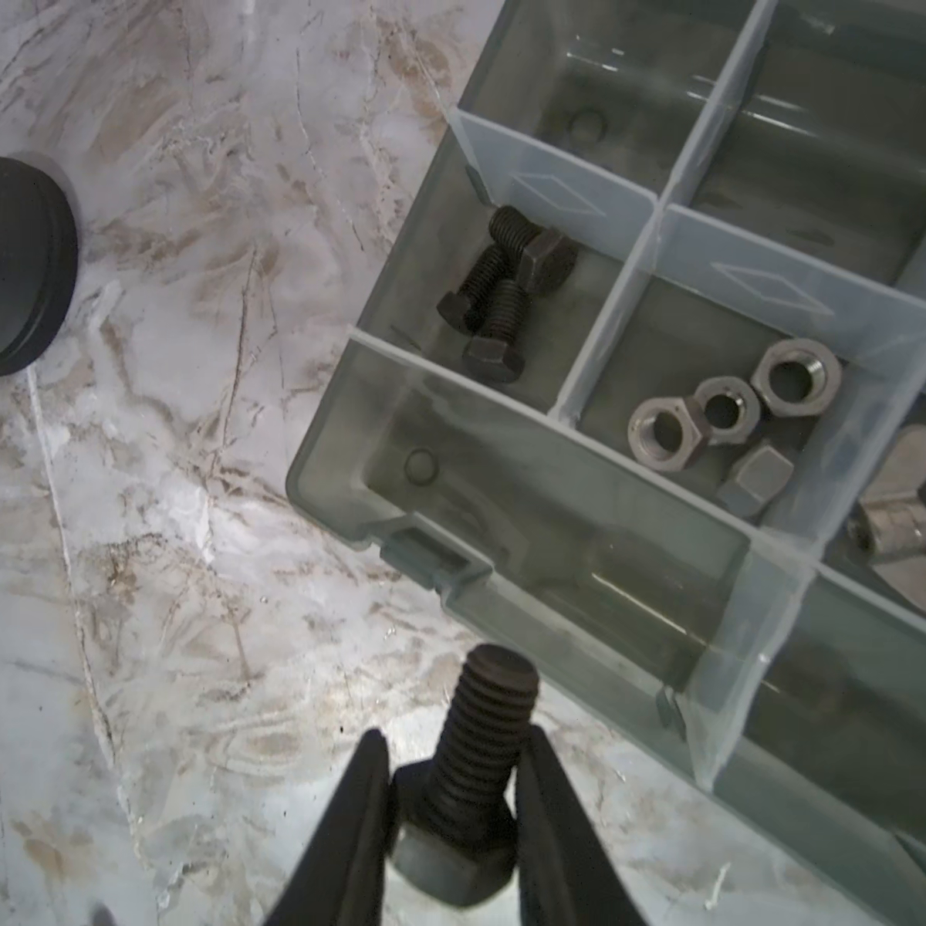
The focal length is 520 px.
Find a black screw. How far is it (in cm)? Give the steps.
Pixel: (461, 306)
Edges: (450, 324), (508, 257)
Size in pixels = √((508 - 450)² + (324 - 257)²) = 89 px
Real size ≈ 3.4 cm
Depth = focal length × real size / size in pixels = 520 × 3.4 / 89 = 19.9 cm
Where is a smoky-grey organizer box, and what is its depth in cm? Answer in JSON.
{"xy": [920, 190], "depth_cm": 16.9}
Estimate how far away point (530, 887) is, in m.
0.07
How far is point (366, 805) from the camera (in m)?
0.07
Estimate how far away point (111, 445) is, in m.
0.27
